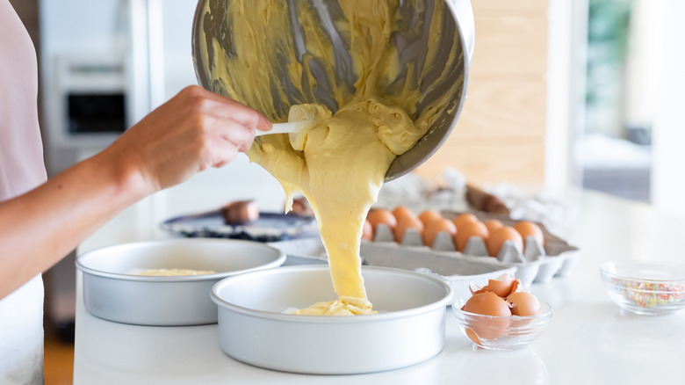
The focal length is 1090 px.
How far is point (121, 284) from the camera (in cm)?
110.8
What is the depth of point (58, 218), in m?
0.906
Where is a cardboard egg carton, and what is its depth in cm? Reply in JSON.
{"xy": [478, 250], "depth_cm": 130.8}
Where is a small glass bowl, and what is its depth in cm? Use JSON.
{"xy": [501, 327], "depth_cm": 102.1}
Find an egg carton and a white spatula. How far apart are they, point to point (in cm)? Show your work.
Egg carton: pixel (406, 262), depth ≈ 129.0 cm
White spatula: pixel (295, 124), depth ≈ 108.7 cm
Gap in the image plane ≈ 19.3 cm
Depth gap = 129.0 - 108.7 = 20.3 cm
Straight-line distance = √(gap in the image plane² + depth gap²) = √(19.3² + 20.3²) = 28.0 cm
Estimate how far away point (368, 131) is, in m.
1.116
